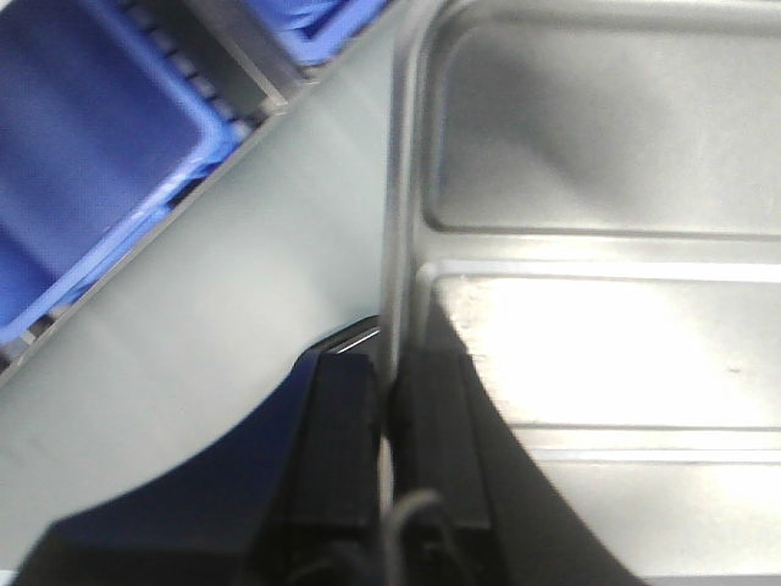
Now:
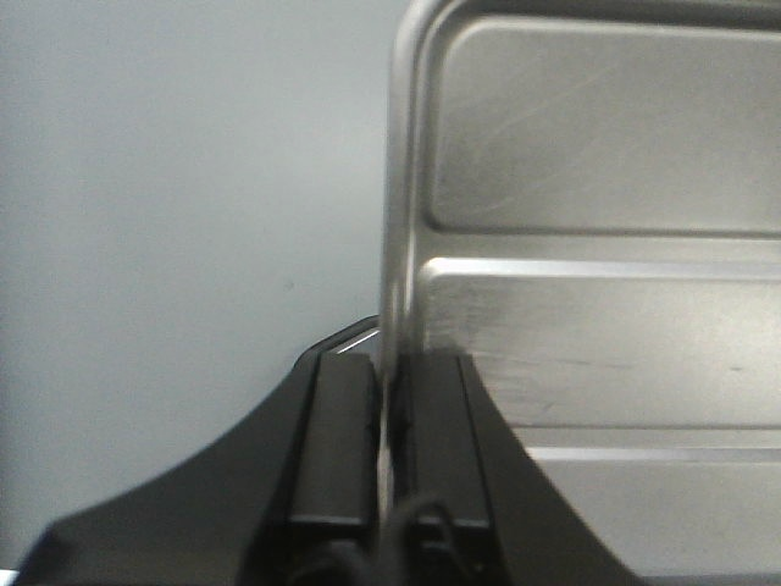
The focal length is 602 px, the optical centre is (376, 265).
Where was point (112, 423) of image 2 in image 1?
[112, 424]
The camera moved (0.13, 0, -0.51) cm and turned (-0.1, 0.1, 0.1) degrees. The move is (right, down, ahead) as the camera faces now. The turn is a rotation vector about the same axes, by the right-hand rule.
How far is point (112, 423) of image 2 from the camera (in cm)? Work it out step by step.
Match in image 1: (112, 424)
Lens distortion: small
Without the rotation = (112, 424) rotated by (0.1, -0.1, -0.1) degrees = (111, 423)
Parallax in x = 111 − 112 = -1 px, too small to triangulate
Estimated depth ≈ 96.4 cm
